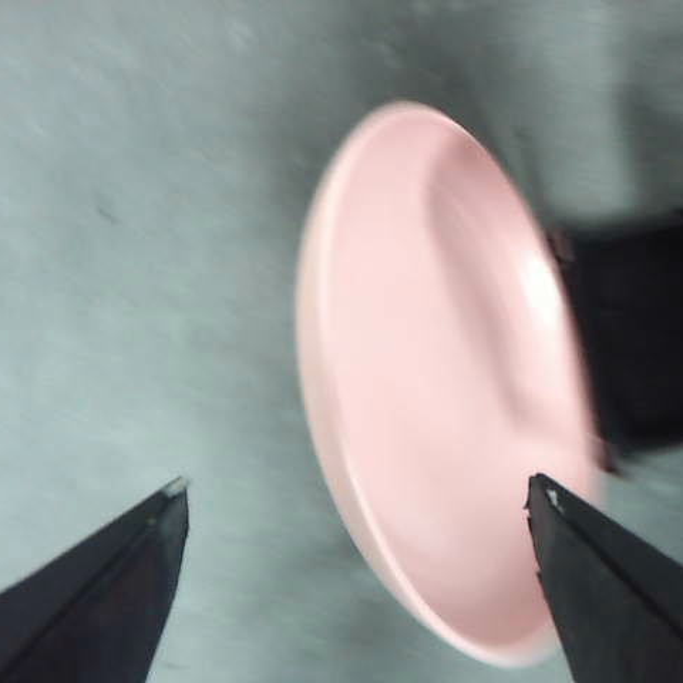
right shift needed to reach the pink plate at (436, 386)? Yep
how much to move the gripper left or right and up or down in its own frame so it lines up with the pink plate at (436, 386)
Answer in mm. Right 31 millimeters and down 42 millimeters
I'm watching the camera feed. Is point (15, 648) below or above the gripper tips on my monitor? Below
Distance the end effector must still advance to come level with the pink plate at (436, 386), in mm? 144 millimeters
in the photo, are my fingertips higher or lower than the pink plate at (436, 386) Lower
